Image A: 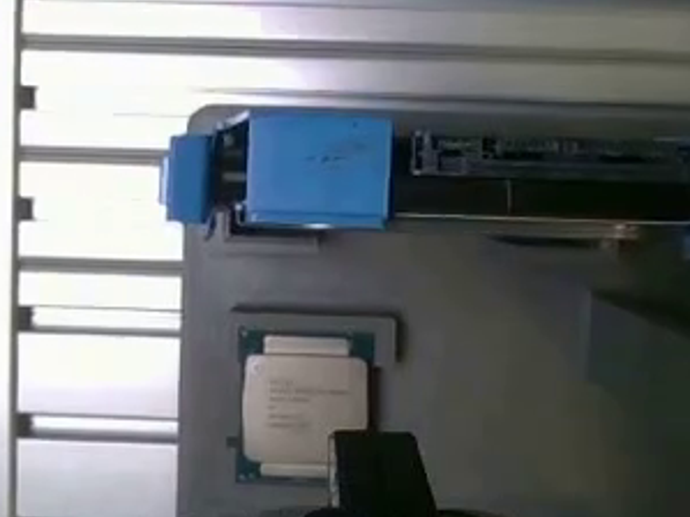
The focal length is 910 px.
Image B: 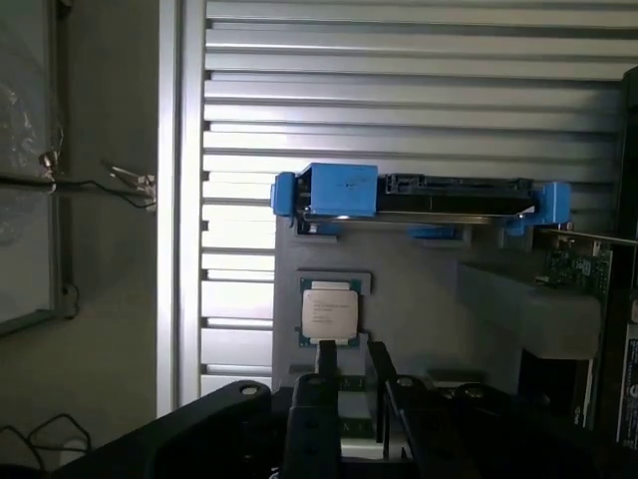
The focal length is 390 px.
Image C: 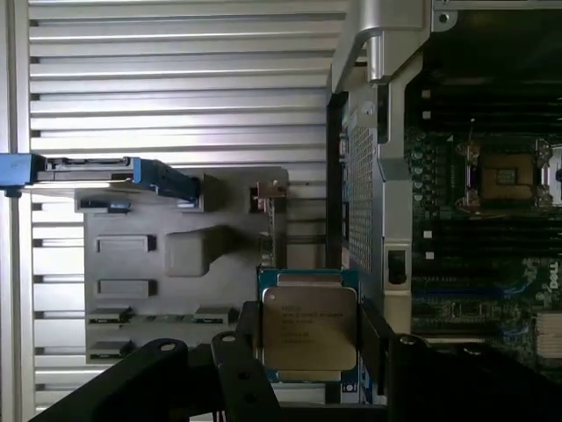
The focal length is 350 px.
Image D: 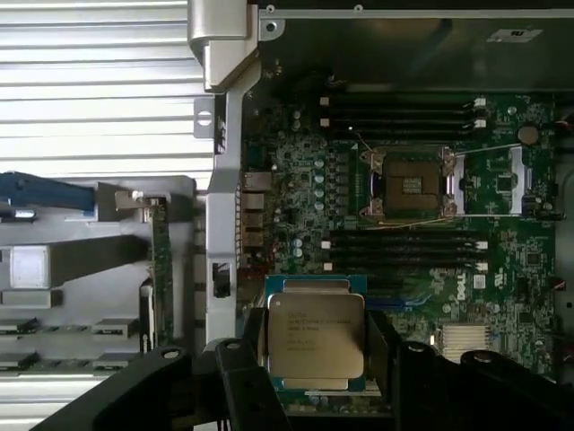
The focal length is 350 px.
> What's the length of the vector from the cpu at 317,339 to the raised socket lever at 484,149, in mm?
They're about 308 mm apart.
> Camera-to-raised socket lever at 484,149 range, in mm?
Roughly 350 mm.
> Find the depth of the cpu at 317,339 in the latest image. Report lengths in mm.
Looks like 134 mm.
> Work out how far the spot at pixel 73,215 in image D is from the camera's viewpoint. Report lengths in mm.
Roughly 367 mm.
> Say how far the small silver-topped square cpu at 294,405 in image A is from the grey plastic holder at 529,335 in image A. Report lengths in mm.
About 86 mm, straight-line.
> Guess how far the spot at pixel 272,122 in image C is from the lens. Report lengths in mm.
Approximately 368 mm.
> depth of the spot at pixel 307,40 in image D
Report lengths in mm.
Close to 236 mm.
